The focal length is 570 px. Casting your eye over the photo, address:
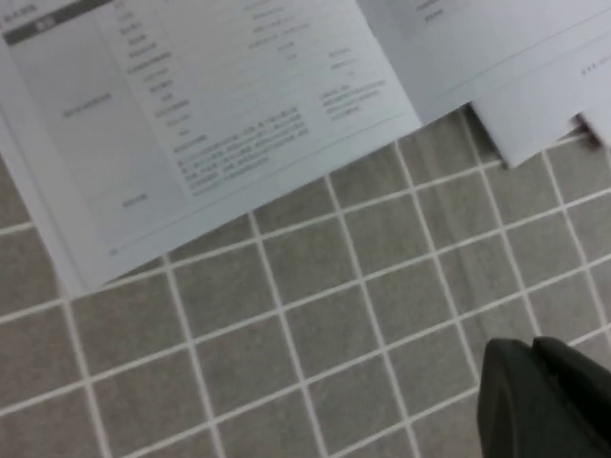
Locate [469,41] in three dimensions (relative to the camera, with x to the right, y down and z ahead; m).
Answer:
(0.108, -0.126, 0.375)

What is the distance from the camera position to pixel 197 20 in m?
0.327

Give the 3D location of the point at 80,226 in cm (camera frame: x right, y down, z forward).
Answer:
(-11.2, -0.5, 29.3)

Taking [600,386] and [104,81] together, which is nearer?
[600,386]

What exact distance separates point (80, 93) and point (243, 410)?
0.613 ft

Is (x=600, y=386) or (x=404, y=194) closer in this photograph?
(x=600, y=386)

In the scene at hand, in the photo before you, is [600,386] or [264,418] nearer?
[600,386]

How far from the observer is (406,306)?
0.344 meters

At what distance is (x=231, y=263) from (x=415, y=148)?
14.1 centimetres

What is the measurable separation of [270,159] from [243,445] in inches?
6.06

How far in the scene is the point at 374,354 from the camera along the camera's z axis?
0.331 meters

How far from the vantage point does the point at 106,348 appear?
28.6 centimetres

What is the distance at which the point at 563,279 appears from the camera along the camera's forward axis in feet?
1.251

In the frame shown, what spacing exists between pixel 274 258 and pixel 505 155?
169 millimetres

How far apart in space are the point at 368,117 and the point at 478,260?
11.4cm

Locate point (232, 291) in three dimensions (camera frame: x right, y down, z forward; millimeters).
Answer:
(-38, 30, 312)

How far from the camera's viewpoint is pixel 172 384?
0.960 feet

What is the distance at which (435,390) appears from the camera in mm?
338

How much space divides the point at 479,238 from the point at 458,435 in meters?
0.121

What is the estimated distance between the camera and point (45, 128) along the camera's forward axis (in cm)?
29.8

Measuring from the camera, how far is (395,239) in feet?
1.154
